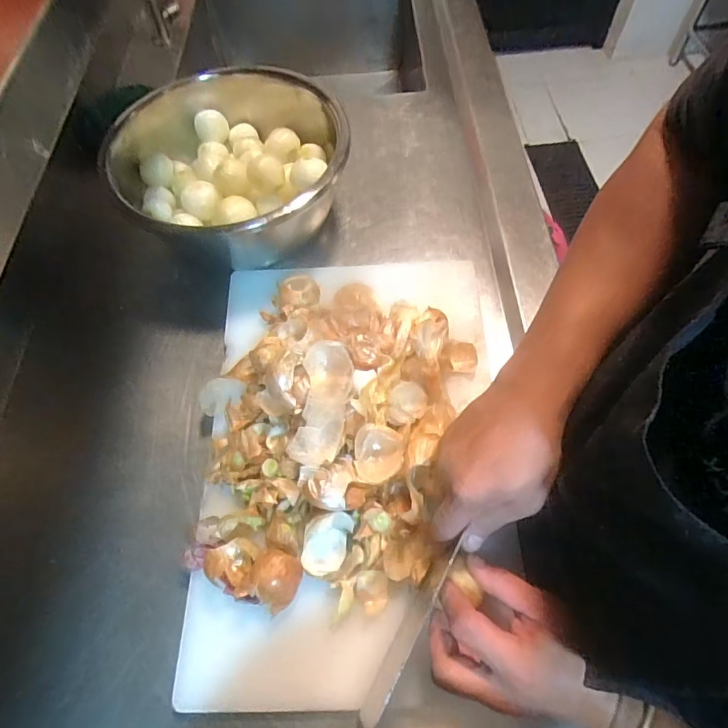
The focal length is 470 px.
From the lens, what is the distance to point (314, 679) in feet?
1.267

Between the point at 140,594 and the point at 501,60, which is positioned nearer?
the point at 140,594

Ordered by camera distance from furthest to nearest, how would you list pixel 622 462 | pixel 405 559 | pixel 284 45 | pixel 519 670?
pixel 284 45, pixel 405 559, pixel 519 670, pixel 622 462

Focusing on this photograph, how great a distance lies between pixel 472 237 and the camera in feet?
2.022

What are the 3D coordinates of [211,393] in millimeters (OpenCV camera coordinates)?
(-159, 31, 492)

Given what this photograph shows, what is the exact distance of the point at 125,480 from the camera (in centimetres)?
49.7

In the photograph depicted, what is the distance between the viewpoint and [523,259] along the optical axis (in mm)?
578

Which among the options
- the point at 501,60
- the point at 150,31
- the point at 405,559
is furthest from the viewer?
the point at 501,60

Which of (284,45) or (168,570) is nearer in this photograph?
(168,570)

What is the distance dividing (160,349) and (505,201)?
472 millimetres

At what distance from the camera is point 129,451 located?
51.4 cm

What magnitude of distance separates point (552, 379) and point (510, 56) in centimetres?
227.7

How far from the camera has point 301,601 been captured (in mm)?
415

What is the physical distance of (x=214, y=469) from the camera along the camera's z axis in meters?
0.470

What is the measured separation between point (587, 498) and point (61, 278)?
23.41 inches

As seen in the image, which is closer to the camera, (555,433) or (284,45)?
(555,433)

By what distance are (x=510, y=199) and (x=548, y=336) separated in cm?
33.8

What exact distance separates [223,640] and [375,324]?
32.9cm

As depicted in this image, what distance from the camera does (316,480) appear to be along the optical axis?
0.402 m

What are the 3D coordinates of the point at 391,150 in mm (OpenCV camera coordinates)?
(41, -323, 712)

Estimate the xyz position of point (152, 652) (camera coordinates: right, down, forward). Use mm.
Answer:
(-188, 255, 418)

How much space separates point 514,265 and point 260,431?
1.176ft

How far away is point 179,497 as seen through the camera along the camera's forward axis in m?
0.478
